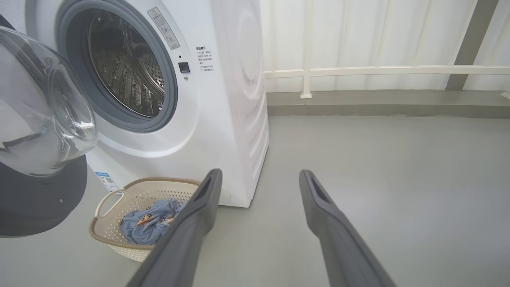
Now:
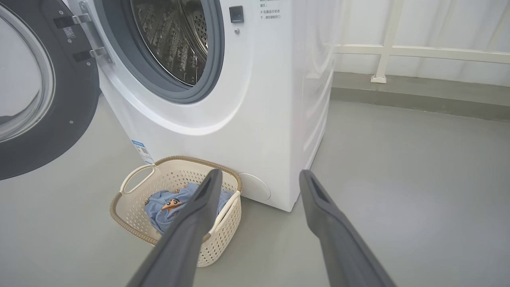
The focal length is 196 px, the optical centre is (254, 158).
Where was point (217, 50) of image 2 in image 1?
[172, 90]
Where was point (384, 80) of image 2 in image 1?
[310, 96]
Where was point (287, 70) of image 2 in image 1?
[224, 101]
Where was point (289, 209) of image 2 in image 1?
[247, 205]
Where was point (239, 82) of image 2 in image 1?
[191, 111]
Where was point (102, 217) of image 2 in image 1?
[73, 249]
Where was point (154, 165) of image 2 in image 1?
[124, 189]
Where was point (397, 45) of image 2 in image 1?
[314, 68]
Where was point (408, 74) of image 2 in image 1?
[328, 89]
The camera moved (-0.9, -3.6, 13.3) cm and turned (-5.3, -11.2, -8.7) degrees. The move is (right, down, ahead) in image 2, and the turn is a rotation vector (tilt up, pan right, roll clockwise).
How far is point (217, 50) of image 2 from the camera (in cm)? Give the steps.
Match in image 1: (172, 90)
Lens distortion: small
Corrected for the turn = (172, 90) rotated by (5.3, 11.2, 8.7) degrees = (224, 65)
Disparity in y = 65 - 50 = 15 px
Pixels from centre = 65 - 158 = -93 px
Depth = (focal length * move down - pixels from centre * move ahead) / disparity = (196 * (-3.6) - (-93) * 13.3) / 15 = (-705.6 - (-1236.9)) / 15 = 531.3 / 15 = 35.4 cm
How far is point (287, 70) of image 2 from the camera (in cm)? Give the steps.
Match in image 1: (224, 101)
Lens distortion: small
Corrected for the turn = (224, 101) rotated by (5.3, 11.2, 8.7) degrees = (273, 80)
Disparity in x = 273 - 287 = -14 px
Pixels from centre = 273 - 254 = 19 px
Depth = (focal length * move right - pixels from centre * move ahead) / disparity = (196 * (-0.9) - 19 * 13.3) / (-14) = (-176.4 - 252.7) / (-14) = -429.1 / (-14) = 30.7 cm
